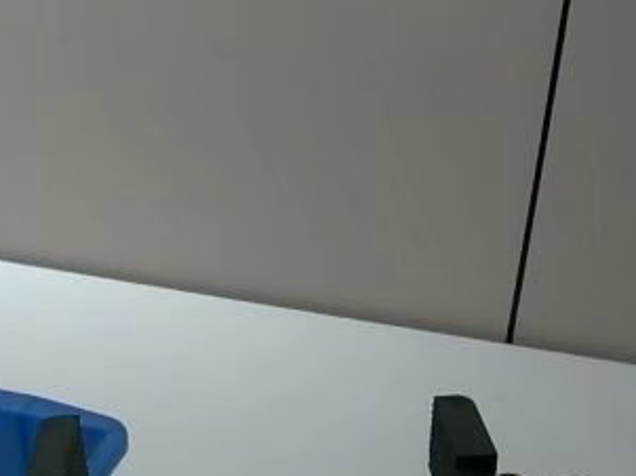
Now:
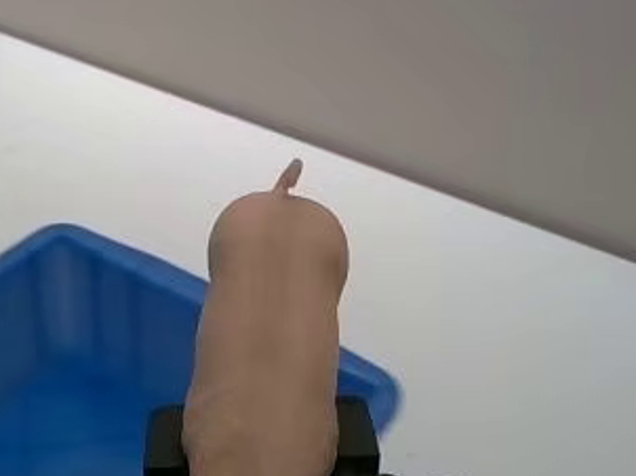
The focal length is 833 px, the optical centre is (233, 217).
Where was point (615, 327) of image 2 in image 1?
[330, 368]
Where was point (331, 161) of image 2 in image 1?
[79, 280]
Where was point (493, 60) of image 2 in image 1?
[195, 170]
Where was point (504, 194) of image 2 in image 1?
[230, 282]
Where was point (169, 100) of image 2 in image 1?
out of view
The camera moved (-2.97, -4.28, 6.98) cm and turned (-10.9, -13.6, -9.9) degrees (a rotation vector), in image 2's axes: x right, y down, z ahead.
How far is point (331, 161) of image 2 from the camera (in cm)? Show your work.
Match in image 1: (79, 280)
Lens distortion: small
Without the rotation = (79, 280) rotated by (10.9, 13.6, 9.9) degrees = (283, 111)
Parallax in y = 111 - 161 = -50 px
Pixels from centre = 111 - 217 = -106 px
Depth = (focal length × move down - pixels from centre × move ahead) / parallax = (833 × (-4.28) - (-106) × 6.98) / (-50) = (-3565.24 - (-739.88)) / (-50) = -2825.36 / (-50) = 56.5 cm
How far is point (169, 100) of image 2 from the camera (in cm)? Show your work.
Match in image 1: out of view, so can't triangulate
Estimated depth ≈ 63.5 cm
